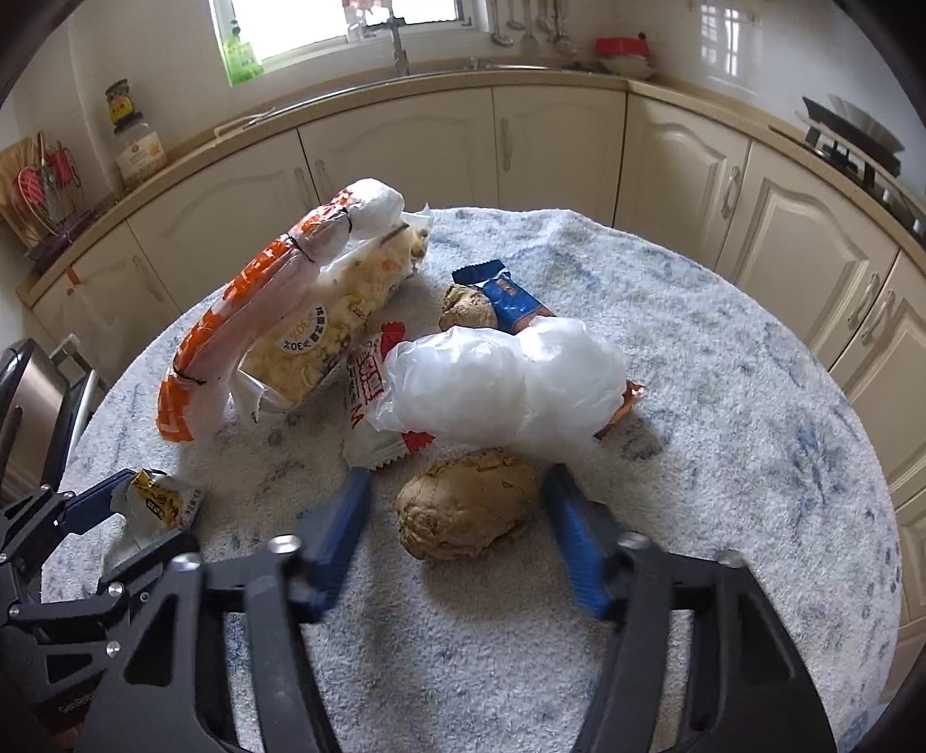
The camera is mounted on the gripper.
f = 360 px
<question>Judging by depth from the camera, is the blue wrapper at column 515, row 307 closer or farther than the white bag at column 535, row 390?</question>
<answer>Farther.</answer>
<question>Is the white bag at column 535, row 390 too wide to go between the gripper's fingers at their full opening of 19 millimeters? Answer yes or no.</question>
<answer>Yes.</answer>
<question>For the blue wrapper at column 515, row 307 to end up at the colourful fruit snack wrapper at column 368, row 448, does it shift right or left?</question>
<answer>Left.</answer>
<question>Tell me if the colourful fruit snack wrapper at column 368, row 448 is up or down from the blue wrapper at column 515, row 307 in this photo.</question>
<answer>Down.</answer>
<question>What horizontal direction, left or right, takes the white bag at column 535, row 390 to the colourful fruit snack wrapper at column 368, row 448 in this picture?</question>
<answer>Left.</answer>
